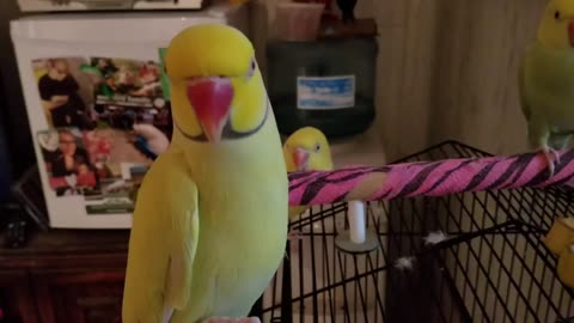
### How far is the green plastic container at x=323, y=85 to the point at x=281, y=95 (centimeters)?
16

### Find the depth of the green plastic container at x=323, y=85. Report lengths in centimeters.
212

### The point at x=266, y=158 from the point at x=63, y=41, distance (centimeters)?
105

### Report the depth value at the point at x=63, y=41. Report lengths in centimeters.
197

